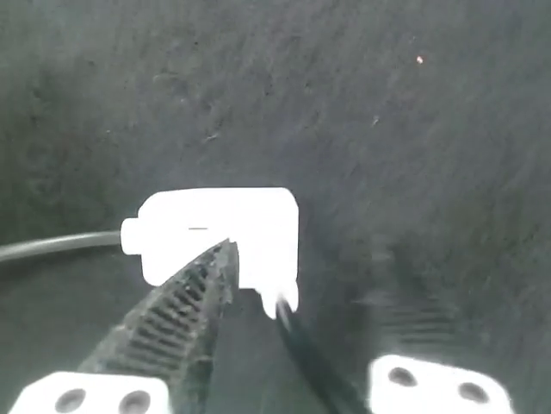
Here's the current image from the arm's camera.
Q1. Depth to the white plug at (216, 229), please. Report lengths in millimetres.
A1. Around 130 mm.

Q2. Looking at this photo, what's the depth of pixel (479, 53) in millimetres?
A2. Around 125 mm.

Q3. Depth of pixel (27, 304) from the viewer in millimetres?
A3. Around 143 mm.

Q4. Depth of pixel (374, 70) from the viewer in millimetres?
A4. Around 125 mm.

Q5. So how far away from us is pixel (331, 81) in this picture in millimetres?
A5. Around 126 mm.

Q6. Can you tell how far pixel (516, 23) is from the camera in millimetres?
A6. Around 123 mm.

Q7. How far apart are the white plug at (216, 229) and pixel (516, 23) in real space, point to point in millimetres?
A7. Around 117 mm.

